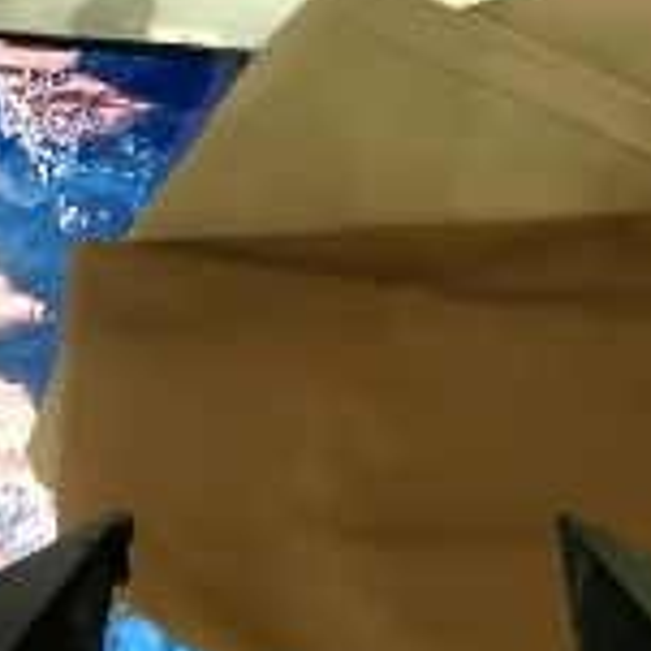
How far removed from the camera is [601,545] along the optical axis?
150mm

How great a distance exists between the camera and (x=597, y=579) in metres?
0.14

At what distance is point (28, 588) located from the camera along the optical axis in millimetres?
127

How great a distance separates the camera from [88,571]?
140 mm

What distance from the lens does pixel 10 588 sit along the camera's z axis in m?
0.13

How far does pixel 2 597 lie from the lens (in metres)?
0.12

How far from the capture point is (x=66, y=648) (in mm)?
134

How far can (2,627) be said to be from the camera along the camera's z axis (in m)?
0.12

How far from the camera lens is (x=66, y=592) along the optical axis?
132 mm
